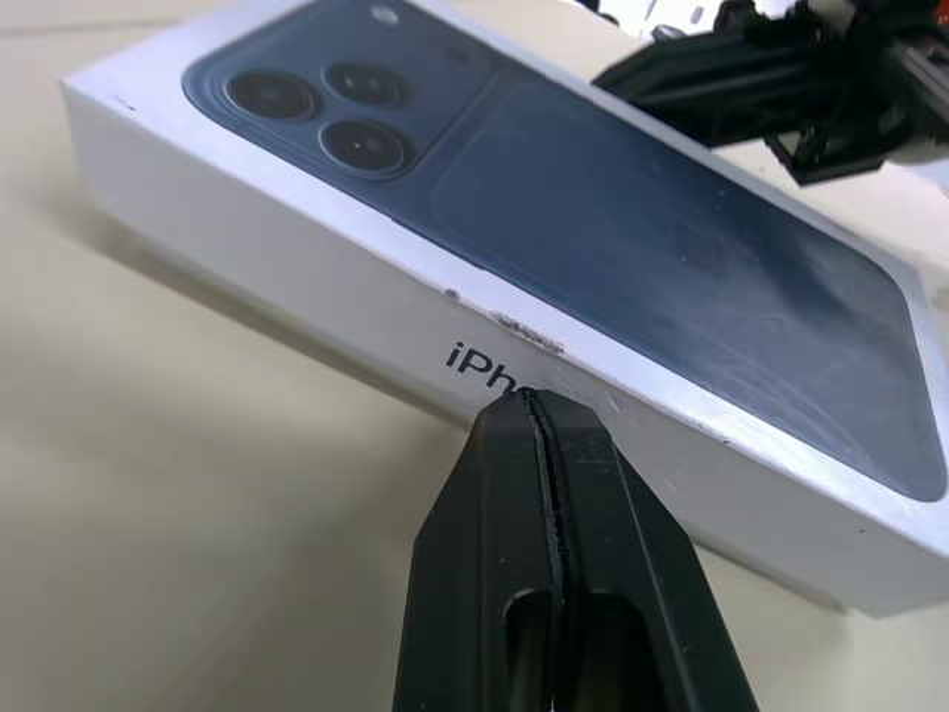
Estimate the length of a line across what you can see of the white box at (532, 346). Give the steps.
Physical size ~ 17.8 cm
Edges: (127, 50), (895, 613)
Size in pixels = sqrt((895 - 127)**2 + (613 - 50)**2) = 952 px
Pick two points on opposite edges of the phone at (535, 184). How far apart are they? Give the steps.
Physical size ~ 15.9 cm
Edges: (254, 33), (929, 396)
Size in pixels = sqrt((929 - 254)**2 + (396 - 33)**2) = 766 px
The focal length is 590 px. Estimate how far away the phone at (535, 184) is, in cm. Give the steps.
Depth = focal length * physical size / size in pixels = 590 * 15.9 / 766 = 12.2 cm
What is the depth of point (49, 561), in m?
0.08
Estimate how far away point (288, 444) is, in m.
0.11
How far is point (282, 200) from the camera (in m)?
0.09
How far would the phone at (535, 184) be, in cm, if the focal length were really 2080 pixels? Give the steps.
Depth = focal length * physical size / size in pixels = 2080 * 15.9 / 766 = 43.2 cm
